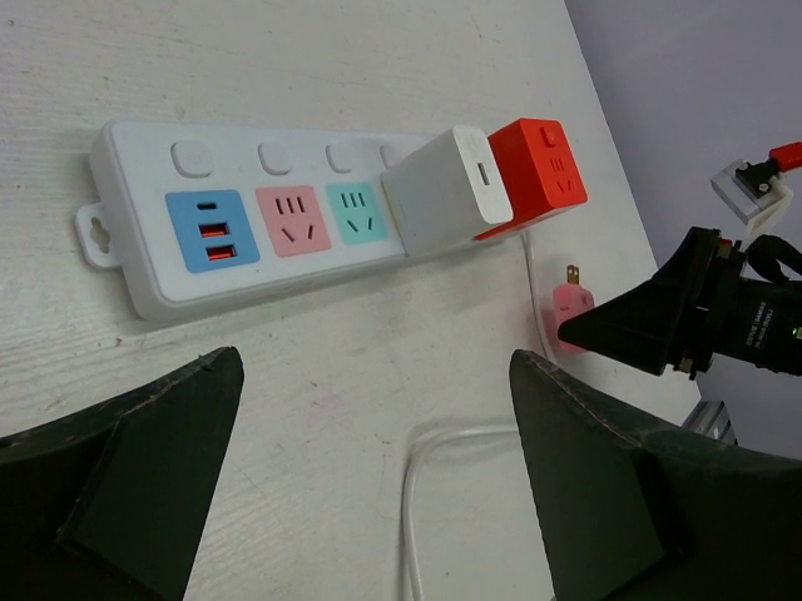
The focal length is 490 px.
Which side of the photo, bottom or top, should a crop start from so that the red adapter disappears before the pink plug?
top
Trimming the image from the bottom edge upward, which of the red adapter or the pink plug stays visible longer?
the red adapter
